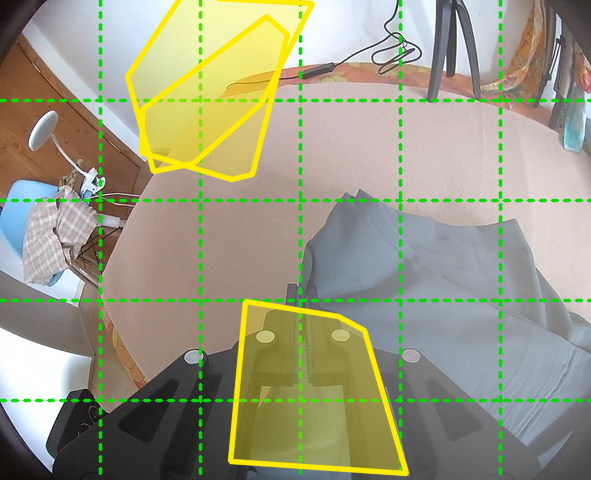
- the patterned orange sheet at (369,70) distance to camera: 298 millimeters
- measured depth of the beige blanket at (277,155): 275 millimeters
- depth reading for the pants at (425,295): 139 millimeters
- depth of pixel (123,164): 1145 millimeters
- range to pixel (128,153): 1160 millimeters
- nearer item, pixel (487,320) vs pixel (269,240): Pixel (487,320)
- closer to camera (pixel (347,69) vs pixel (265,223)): Pixel (265,223)
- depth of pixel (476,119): 196 millimeters
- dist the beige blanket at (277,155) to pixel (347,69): 223 millimeters
